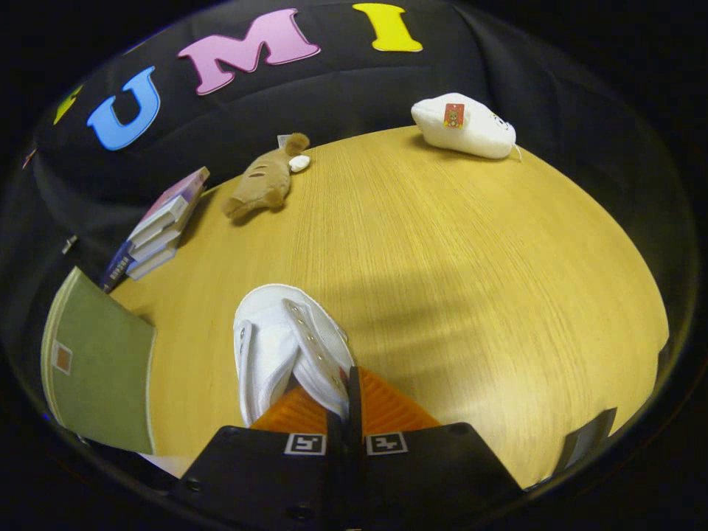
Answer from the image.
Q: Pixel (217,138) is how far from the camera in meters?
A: 0.532
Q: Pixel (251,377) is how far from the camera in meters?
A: 0.112
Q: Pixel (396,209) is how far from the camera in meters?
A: 0.294
